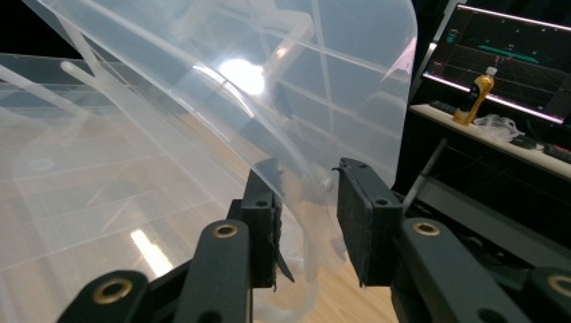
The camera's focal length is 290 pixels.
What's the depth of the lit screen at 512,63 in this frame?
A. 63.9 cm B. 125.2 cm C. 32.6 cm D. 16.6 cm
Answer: B
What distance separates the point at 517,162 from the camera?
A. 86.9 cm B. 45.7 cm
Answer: A
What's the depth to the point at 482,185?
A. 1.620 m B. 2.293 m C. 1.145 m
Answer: A
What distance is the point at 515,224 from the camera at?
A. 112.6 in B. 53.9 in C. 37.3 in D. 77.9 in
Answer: B
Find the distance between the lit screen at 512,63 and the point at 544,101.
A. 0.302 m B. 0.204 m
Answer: B
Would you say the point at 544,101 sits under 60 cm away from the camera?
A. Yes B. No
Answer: B
